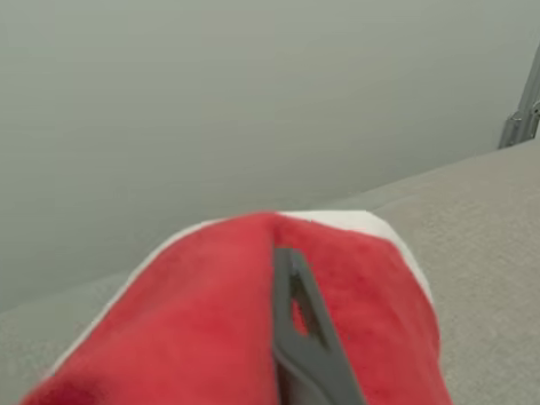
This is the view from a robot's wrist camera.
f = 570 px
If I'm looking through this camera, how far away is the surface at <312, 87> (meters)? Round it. Approximately 0.74m.
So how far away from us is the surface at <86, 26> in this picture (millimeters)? Approximately 530mm.
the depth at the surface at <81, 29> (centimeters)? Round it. Approximately 53cm.
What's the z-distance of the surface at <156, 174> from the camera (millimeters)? Approximately 659mm.
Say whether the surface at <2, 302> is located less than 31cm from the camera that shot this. No.
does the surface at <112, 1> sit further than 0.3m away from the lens Yes.
